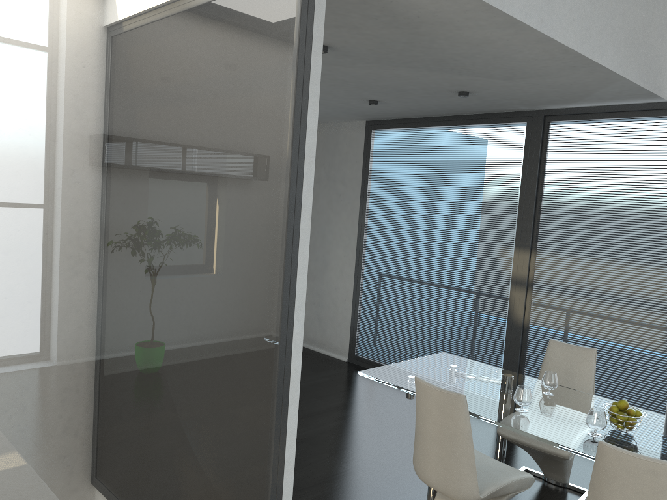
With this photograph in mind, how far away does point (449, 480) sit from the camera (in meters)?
2.81

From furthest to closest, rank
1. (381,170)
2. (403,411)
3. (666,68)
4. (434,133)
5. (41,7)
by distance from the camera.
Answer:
1. (381,170)
2. (434,133)
3. (403,411)
4. (666,68)
5. (41,7)

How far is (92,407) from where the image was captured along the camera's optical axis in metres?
1.62

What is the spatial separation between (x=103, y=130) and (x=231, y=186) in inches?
17.2

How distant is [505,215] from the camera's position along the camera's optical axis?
5156 millimetres

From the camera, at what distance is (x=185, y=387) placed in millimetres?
1819

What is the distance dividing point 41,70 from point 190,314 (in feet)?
2.60

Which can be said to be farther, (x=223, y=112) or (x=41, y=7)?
(x=223, y=112)

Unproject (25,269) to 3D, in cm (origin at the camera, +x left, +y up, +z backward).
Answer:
(77, -5, -145)

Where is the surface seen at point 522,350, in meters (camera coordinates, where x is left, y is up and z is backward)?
(-1.65, -0.88, -5.06)

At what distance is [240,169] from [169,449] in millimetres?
911

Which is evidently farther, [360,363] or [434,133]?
[360,363]

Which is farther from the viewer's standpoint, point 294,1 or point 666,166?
point 666,166

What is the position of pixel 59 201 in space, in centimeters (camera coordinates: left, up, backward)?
(71, 13, -149)

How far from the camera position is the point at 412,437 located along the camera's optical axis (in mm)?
4545

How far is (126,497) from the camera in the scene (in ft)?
5.64

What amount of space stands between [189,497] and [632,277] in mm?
3764

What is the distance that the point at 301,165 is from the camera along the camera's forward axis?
2.04 m

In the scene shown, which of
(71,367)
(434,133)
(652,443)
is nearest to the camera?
(71,367)

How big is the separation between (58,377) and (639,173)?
4257mm

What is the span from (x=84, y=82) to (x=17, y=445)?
955 mm

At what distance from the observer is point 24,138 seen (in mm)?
1419

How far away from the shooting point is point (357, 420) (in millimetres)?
4825
